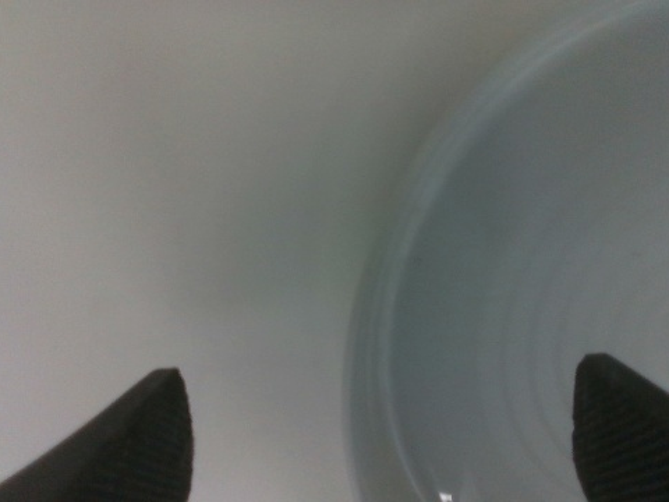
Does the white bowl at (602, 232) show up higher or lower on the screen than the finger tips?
higher
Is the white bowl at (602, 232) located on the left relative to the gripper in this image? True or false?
false
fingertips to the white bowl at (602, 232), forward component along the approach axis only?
3.2 centimetres
